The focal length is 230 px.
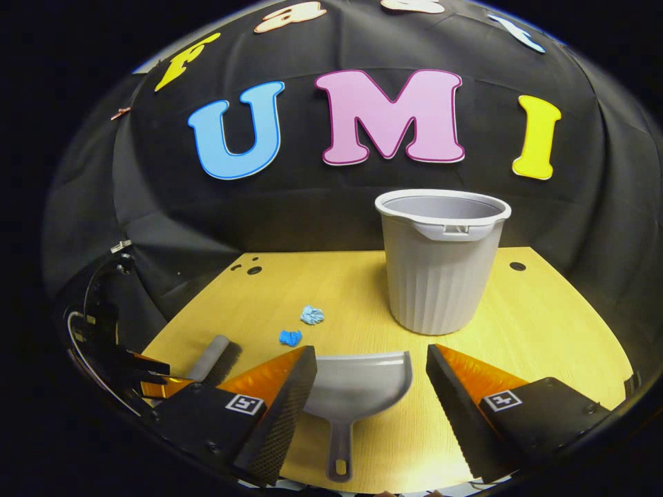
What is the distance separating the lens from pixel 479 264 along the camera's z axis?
245 millimetres

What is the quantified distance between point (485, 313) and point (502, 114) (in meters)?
0.530

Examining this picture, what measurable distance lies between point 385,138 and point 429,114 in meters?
0.126

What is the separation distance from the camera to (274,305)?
51.6cm

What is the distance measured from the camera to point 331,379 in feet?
0.955

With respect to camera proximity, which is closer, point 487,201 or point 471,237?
point 471,237

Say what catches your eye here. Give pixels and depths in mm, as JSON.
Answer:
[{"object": "dustpan", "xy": [352, 393], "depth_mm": 259}, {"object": "garbage bin", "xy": [440, 259], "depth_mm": 252}]

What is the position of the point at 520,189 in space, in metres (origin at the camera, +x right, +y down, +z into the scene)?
(0.482, -0.185, 0.398)

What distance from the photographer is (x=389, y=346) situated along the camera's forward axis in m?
0.339

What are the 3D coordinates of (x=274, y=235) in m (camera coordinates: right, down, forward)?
(-0.188, -0.047, 0.705)

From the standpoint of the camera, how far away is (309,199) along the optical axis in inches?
23.31

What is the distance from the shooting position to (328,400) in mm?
254

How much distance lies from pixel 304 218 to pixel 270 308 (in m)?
0.301

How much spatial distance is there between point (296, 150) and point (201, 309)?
55.5cm

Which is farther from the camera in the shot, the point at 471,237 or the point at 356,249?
the point at 356,249

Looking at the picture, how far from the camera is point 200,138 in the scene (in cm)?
52.0

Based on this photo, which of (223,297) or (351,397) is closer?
(351,397)

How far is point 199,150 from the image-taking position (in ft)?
1.792
